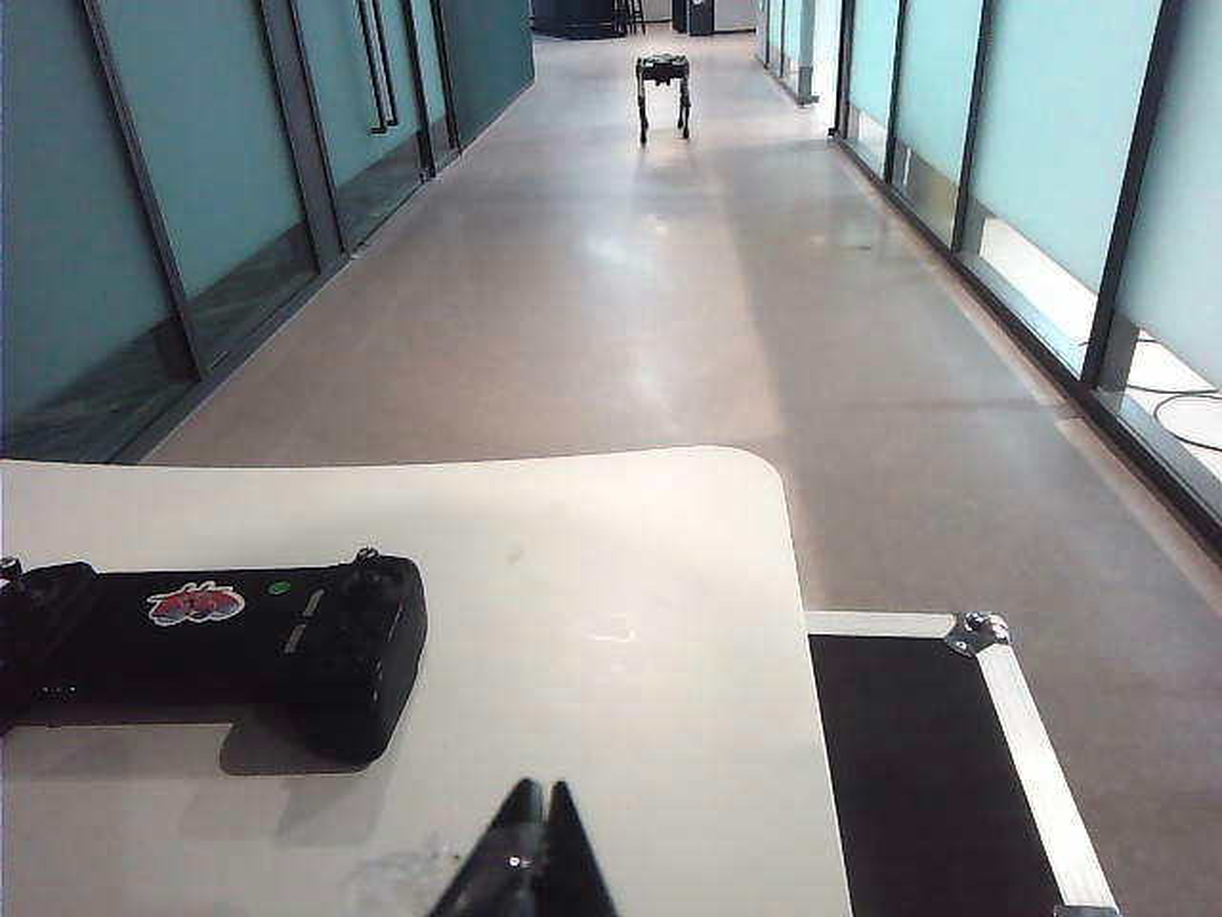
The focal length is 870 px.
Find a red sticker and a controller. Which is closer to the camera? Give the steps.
Red sticker: at (193, 602), depth ≈ 44.2 cm
Controller: at (325, 640), depth ≈ 39.5 cm
Compare the depths: 39.5 < 44.2
Answer: controller
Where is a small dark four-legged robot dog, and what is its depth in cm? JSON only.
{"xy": [659, 67], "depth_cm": 552.5}
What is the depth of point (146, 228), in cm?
221.4
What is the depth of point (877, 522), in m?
1.765
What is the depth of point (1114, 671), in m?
1.385
